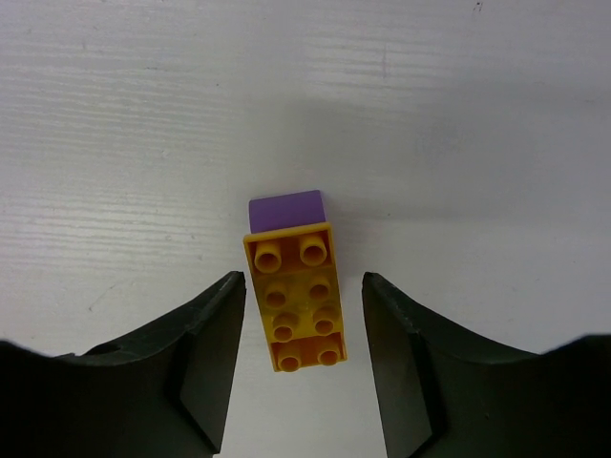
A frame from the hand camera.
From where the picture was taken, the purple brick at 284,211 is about 0.154 meters away.
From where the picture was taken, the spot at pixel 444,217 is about 0.176 meters away.
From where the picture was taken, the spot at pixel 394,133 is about 0.157 meters away.
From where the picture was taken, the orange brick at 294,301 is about 0.142 meters away.
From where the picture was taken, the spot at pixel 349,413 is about 0.230 meters away.
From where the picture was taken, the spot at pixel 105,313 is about 0.186 meters away.
